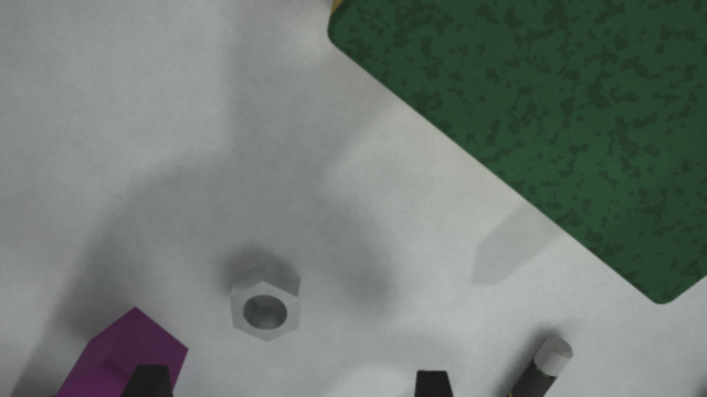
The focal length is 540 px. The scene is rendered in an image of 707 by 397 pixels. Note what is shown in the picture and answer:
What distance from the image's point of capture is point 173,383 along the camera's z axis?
134 millimetres

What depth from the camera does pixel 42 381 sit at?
0.151 meters

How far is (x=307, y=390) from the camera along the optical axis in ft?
0.503

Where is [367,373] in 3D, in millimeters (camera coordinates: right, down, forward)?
(4, 49, 150)

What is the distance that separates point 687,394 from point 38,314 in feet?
0.590

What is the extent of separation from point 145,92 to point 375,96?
0.048 m

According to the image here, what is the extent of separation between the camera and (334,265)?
0.439 feet

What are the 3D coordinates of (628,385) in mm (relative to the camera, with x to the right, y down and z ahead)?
(78, 53, 153)

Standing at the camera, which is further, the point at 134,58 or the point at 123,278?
the point at 123,278

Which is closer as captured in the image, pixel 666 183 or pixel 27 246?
pixel 666 183

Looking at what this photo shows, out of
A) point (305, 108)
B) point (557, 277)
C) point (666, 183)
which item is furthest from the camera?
point (557, 277)

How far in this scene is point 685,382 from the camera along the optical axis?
15.3 centimetres

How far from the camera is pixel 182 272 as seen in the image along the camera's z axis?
13.4 cm

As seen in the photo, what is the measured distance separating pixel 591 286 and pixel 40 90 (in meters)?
0.136

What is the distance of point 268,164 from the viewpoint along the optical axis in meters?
0.121

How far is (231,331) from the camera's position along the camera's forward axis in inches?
5.64

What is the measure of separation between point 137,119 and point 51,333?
0.068 m

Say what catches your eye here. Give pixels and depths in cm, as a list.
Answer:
- sponge [565, 111]: 8.8 cm
- nut [259, 314]: 13.6 cm
- block [122, 356]: 12.6 cm
